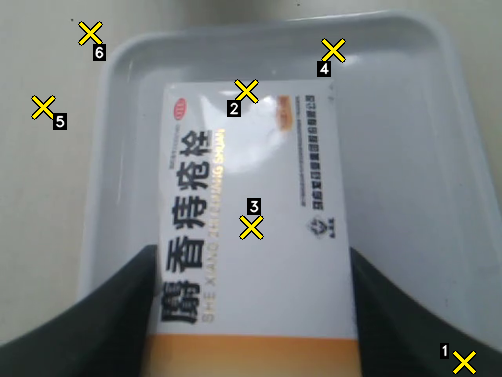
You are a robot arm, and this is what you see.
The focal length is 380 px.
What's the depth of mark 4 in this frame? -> 8.6 inches.
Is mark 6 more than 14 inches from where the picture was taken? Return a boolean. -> False
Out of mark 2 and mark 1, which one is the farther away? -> Mark 2.
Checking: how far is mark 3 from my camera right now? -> 3.8 inches.
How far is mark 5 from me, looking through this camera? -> 8.9 inches.
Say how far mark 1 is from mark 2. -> 3.2 inches.
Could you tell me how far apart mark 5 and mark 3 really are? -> 7.2 inches.
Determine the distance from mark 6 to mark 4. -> 5.8 inches.
